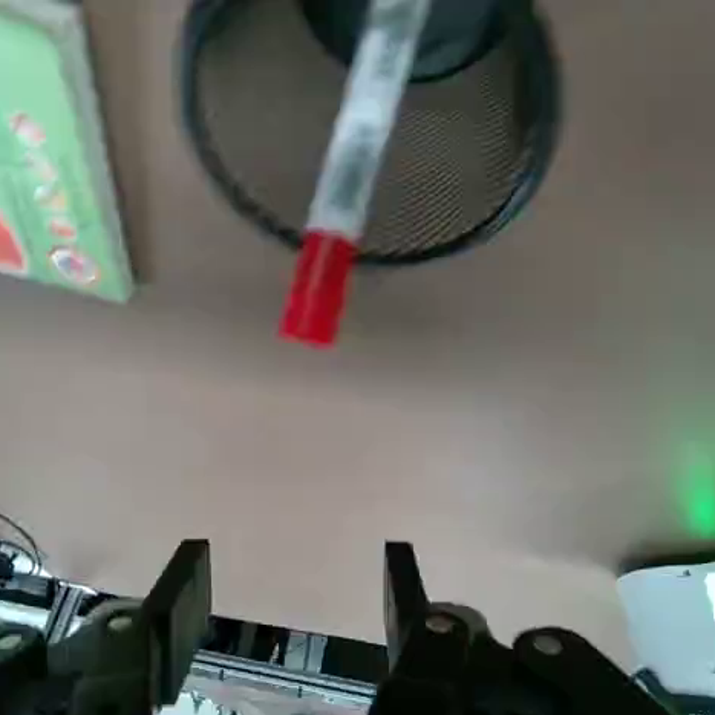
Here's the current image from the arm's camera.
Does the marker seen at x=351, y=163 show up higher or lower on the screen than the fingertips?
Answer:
In the camera image, the marker seen at x=351, y=163 appears higher than the fingertips.
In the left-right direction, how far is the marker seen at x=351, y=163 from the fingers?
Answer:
Looks like 0.6 inches right.
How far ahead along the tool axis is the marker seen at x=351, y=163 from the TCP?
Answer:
I'd say 2.2 inches.
